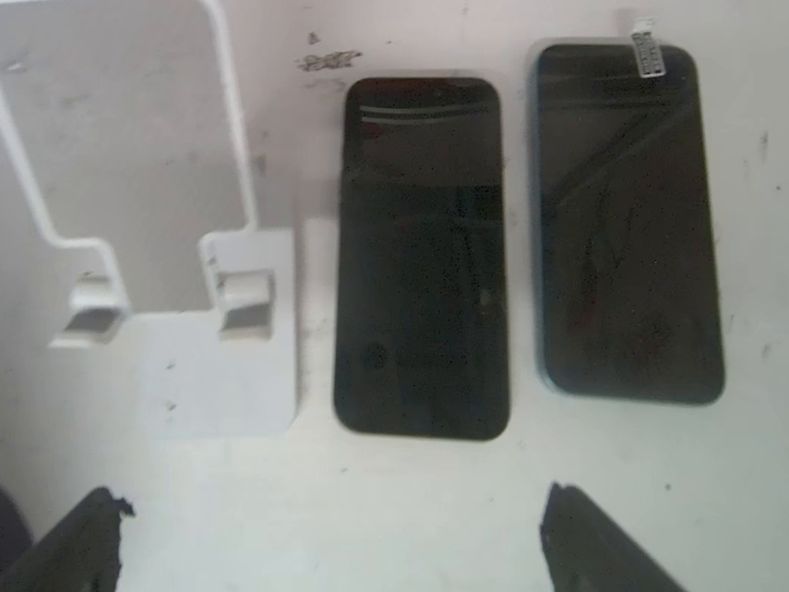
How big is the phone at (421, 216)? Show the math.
Physical span ≈ 14.6 cm
Edges: (421, 78), (421, 435)
Apparent span = 435 − 78 = 357 px
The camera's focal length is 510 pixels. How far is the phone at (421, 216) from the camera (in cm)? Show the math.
Depth = focal length × physical span / apparent span = 510 × 14.6 / 357 = 20.9 cm
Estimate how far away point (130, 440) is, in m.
0.213
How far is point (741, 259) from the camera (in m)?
0.216
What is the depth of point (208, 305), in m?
0.165
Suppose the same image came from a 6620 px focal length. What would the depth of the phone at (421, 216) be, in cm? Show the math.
Depth = focal length × physical span / apparent span = 6620 × 14.6 / 357 = 270.7 cm
